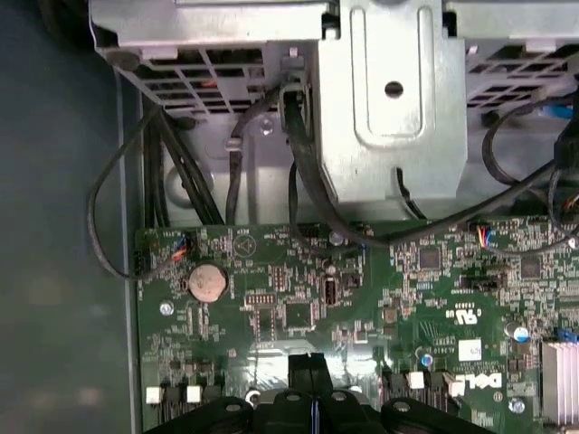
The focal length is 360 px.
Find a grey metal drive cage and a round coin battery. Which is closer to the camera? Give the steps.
Grey metal drive cage: pixel (393, 108), depth ≈ 11.6 cm
Round coin battery: pixel (205, 283), depth ≈ 19.1 cm
Comparison: 11.6 < 19.1
Answer: grey metal drive cage
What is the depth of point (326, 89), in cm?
11.5
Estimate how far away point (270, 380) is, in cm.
19.9
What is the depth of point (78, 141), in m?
0.149
